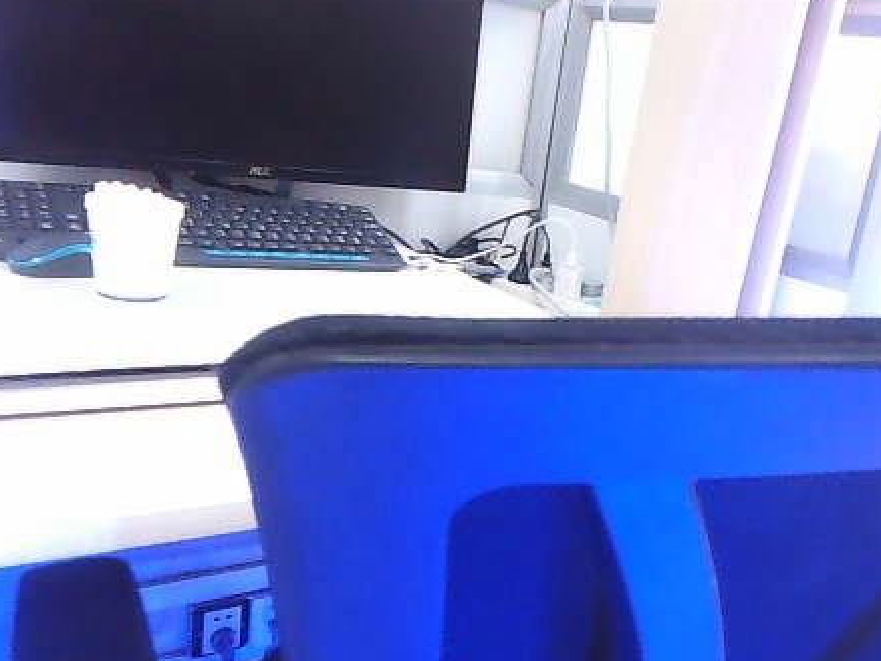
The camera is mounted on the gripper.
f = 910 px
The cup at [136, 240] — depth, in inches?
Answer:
~31.5in
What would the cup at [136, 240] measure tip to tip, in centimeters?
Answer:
~10.1cm
